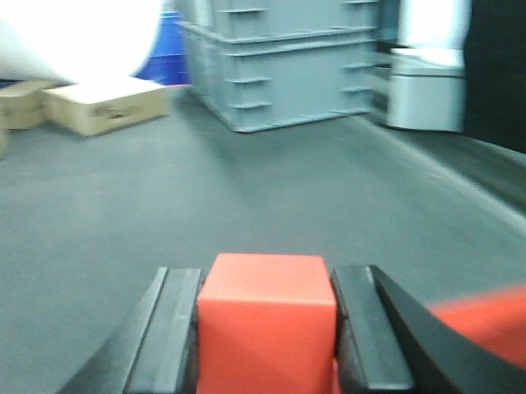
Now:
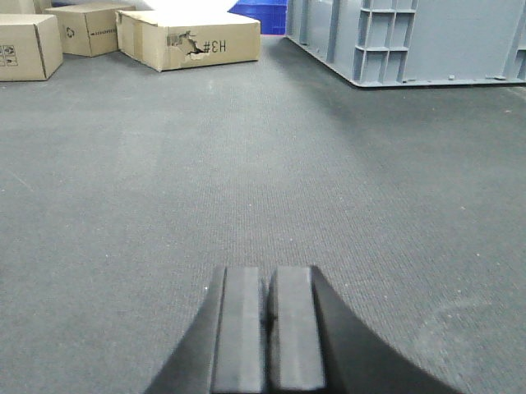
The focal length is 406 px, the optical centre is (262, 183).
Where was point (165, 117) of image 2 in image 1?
[100, 177]
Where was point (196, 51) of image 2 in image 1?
[114, 116]
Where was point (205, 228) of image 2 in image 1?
[138, 250]
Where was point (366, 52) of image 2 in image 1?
[240, 109]
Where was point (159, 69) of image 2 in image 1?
[87, 134]
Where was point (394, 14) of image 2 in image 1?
[253, 82]
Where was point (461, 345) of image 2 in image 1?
hidden
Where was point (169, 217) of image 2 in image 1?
[115, 247]
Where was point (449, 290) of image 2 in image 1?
hidden
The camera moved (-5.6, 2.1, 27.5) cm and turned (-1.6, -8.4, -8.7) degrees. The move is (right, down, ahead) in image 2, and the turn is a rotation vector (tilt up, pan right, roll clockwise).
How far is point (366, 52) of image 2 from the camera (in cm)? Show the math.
In image 1: (240, 109)
Lens distortion: small
Corrected for the turn = (240, 109) rotated by (1.6, 8.4, 8.7) degrees = (312, 99)
Shift in x = 312 - 366 = -54 px
Pixels from centre = 312 - 262 = 50 px
Depth = (focal length * move right - pixels from centre * move ahead) / shift = (406 * (-5.6) - 50 * 27.5) / (-54) = (-2273.6 - 1375) / (-54) = -3648.6 / (-54) = 67.6 cm
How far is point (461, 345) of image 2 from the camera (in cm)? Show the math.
In image 1: hidden, so can't triangulate
Depth ≈ 25.1 cm
